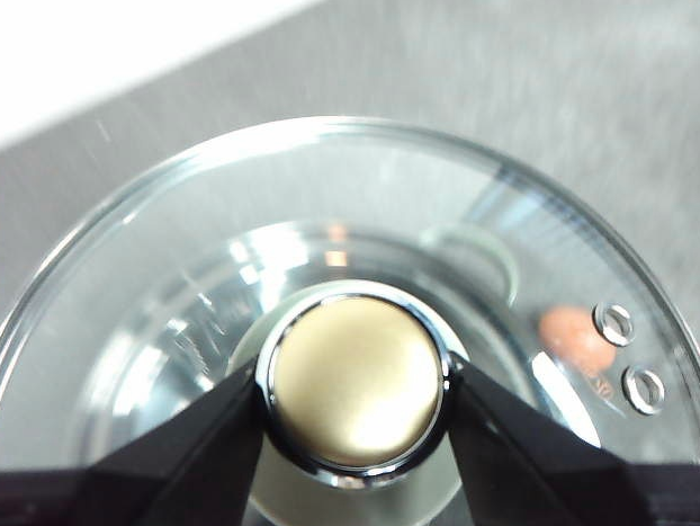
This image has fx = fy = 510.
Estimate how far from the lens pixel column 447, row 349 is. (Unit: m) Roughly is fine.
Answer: Pixel column 447, row 349 sits about 0.11 m away.
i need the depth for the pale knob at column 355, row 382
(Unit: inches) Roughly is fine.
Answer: 4 in, roughly.
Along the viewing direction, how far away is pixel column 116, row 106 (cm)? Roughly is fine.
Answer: That's 56 cm.
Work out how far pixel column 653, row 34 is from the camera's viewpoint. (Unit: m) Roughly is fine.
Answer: It's 0.65 m away.
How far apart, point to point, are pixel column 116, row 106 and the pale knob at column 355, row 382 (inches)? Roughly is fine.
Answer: Roughly 22 in in a straight line.
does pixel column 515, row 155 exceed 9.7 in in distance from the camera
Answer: Yes
